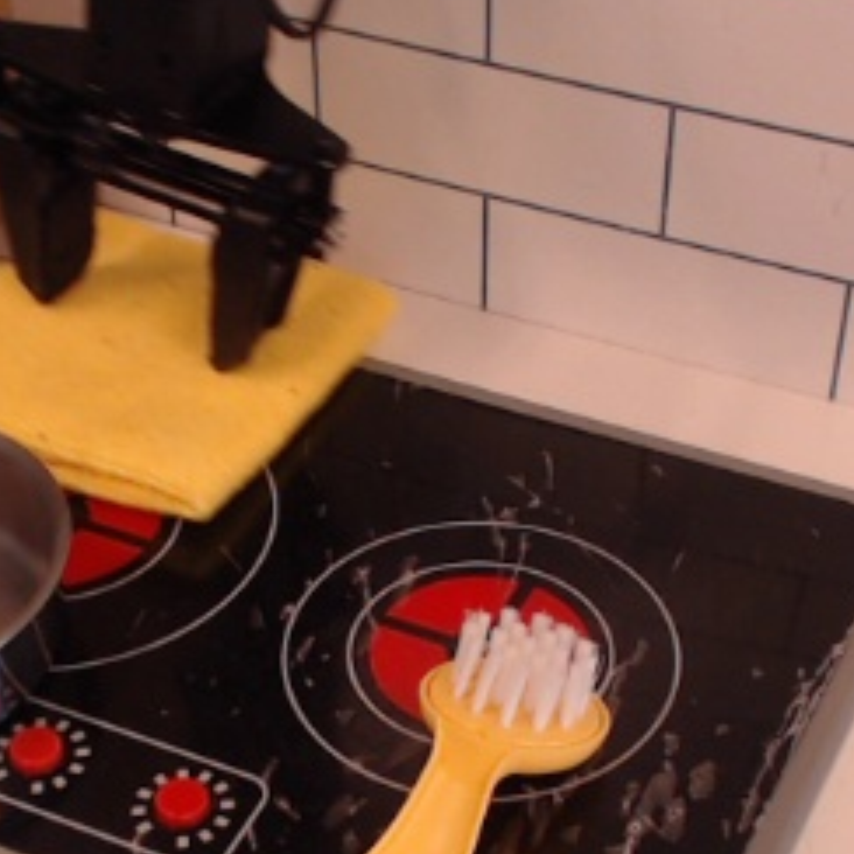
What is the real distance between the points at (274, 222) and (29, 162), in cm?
6.8
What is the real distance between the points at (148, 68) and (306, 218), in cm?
5.1
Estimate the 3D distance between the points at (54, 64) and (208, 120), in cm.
4.2
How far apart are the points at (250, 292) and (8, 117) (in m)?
0.073
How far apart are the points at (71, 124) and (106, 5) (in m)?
0.047
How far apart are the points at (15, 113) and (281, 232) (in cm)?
7.5
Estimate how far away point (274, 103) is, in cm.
51.4
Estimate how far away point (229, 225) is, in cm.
51.2
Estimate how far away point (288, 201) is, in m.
0.511
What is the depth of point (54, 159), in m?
0.536
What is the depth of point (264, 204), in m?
0.510
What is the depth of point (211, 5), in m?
0.489
